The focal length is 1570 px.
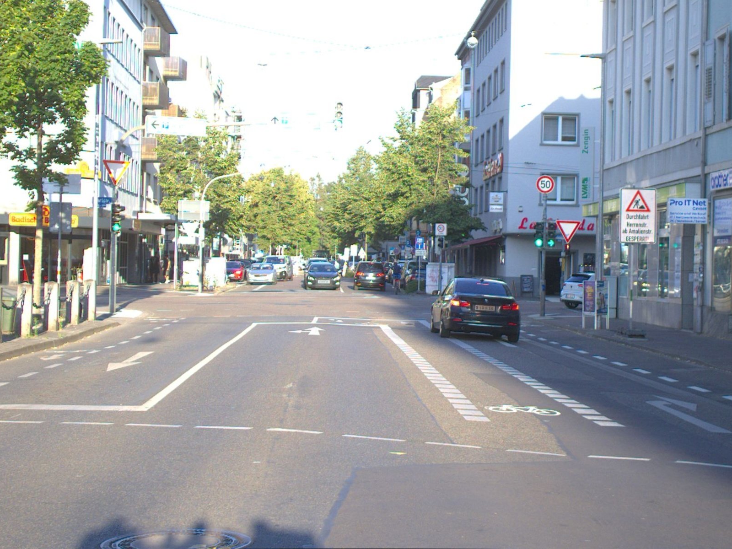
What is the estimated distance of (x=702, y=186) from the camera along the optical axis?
38.2 meters

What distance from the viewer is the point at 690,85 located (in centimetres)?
4167

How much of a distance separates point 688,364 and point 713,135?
495 inches

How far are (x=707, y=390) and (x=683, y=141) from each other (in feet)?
71.9

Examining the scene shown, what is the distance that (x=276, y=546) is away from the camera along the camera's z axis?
27.1 ft

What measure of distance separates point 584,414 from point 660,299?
91.3 feet

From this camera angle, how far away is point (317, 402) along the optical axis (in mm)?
16598

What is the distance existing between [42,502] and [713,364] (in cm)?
1939

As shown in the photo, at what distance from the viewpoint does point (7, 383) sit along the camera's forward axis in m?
19.8

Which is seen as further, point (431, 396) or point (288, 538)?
point (431, 396)

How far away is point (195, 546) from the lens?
8.25 metres

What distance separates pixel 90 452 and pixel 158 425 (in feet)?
6.33

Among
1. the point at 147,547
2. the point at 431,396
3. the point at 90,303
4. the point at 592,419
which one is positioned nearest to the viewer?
the point at 147,547

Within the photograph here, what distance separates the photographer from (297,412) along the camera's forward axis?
15.4m

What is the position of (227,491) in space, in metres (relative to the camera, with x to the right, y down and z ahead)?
(-0.89, 1.39, 10.08)

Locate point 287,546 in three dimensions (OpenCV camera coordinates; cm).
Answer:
(-41, 142, 824)

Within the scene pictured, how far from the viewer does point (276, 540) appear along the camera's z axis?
833 cm

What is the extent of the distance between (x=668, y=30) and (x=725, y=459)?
1300 inches

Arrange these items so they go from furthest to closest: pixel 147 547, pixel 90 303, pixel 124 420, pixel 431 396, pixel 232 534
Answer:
pixel 90 303, pixel 431 396, pixel 124 420, pixel 232 534, pixel 147 547

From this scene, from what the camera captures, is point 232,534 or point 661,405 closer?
point 232,534

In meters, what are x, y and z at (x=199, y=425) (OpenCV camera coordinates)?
(-1.51, 1.36, 14.18)

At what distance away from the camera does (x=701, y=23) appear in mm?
40621

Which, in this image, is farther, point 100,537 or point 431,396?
point 431,396
